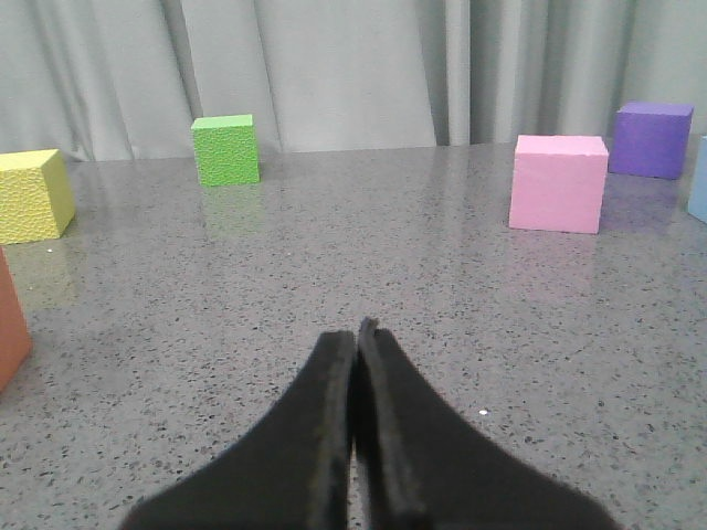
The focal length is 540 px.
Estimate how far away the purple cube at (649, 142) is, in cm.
53.3
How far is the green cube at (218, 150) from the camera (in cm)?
53.1
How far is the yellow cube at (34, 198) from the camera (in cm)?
46.1
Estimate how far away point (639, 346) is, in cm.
27.1
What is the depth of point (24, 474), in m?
0.211
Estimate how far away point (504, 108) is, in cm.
68.7
